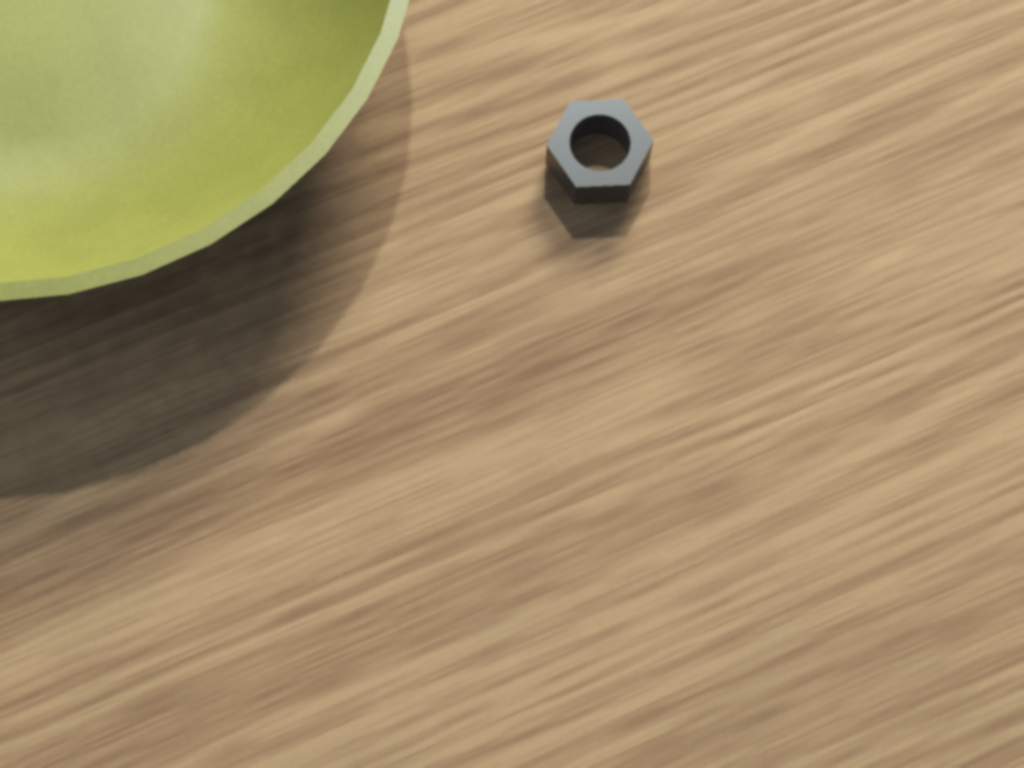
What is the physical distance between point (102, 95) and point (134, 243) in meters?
0.039

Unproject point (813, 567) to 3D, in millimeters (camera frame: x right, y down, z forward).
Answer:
(50, 31, 364)

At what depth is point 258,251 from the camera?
0.379m

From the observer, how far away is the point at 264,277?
14.87 inches

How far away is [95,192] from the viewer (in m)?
0.375

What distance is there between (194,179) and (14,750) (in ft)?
0.326

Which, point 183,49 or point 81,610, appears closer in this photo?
point 81,610

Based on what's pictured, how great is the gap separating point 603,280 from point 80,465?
0.095 m

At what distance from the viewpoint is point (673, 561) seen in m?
0.364

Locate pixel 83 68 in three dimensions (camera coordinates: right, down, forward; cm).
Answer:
(-7.5, -5.6, 38.4)

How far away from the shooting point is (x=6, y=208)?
37.3 cm

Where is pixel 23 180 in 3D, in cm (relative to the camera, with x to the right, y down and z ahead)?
(-8.5, -3.5, 37.8)

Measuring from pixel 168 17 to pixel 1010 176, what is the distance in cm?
15.2

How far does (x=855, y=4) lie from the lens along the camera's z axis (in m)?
0.395

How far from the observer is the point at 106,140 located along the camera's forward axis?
0.381 m

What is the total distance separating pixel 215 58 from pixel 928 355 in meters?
0.135

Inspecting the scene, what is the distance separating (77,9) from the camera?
388 mm

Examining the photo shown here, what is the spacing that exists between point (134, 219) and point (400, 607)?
0.079 metres

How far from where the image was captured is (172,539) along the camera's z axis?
364 millimetres
